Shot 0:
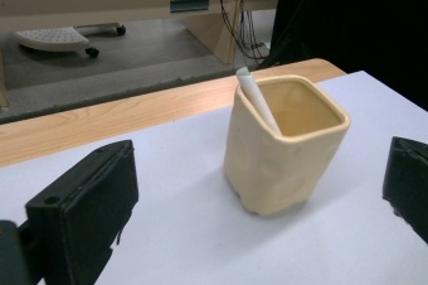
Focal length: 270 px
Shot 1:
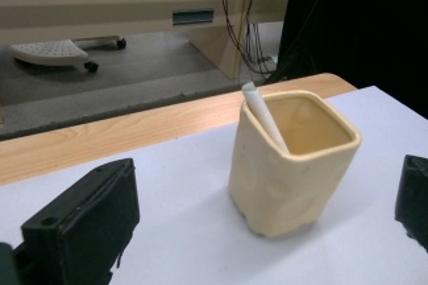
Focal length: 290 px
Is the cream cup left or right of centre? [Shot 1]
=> right
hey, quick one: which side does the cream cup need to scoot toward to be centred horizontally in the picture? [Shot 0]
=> left
